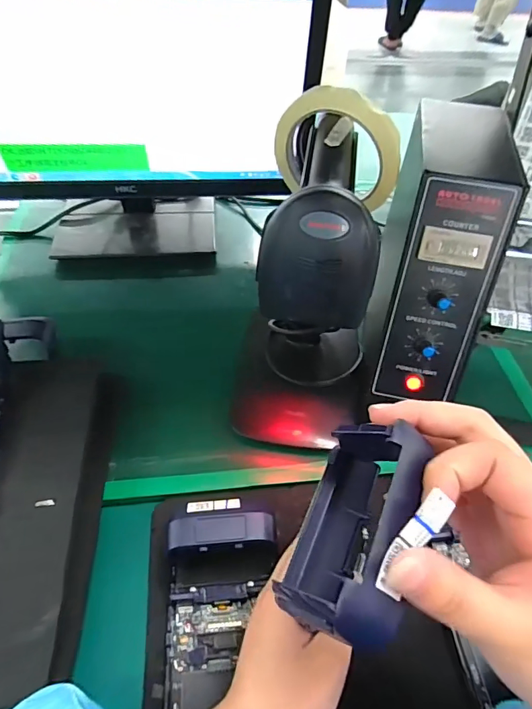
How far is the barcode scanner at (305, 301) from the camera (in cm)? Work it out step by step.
Endpoints: (339, 114), (290, 448)
Actual size ≈ 27.3 cm
Apparent size = √((339 - 290)² + (448 - 114)²) = 338 px
Focal length ≈ 440 px
Distance from the camera = focal length · actual size / apparent size = 440 · 27.3 / 338 = 35.5 cm
